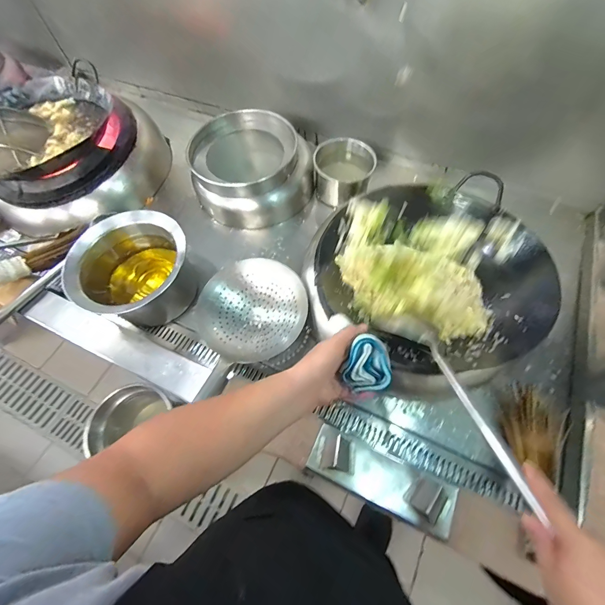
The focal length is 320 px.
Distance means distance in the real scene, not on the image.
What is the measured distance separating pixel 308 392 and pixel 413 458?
376mm

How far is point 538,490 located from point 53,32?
184.5 centimetres

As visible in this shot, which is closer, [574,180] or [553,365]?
[553,365]

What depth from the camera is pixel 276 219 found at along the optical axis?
93.1 centimetres

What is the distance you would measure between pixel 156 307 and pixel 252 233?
33.7 centimetres

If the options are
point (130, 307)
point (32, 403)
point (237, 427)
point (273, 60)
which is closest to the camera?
point (237, 427)

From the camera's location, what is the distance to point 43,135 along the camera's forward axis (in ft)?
3.017

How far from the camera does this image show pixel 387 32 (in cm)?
72.0

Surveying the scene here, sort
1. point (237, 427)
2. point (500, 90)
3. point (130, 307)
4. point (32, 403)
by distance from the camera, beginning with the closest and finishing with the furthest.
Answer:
point (237, 427) < point (130, 307) < point (500, 90) < point (32, 403)

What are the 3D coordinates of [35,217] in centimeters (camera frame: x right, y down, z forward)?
(-78.3, -25.0, 94.9)

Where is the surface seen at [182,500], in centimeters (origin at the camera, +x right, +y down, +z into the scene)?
(-13.0, 21.5, 35.4)

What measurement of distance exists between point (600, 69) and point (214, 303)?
38.67 inches

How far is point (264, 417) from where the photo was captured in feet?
1.306

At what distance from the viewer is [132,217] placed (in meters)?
0.755

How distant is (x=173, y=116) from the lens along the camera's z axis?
48.67 inches

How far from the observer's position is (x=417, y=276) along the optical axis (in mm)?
507

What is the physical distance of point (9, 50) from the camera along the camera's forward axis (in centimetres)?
122.2

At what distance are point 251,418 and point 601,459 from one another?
63.5cm

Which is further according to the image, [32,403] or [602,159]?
[32,403]

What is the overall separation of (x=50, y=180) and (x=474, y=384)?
1169 millimetres

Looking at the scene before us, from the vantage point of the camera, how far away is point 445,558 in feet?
3.482

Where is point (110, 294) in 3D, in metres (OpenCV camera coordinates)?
(-0.466, -0.020, 0.785)

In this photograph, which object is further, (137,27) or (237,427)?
(137,27)
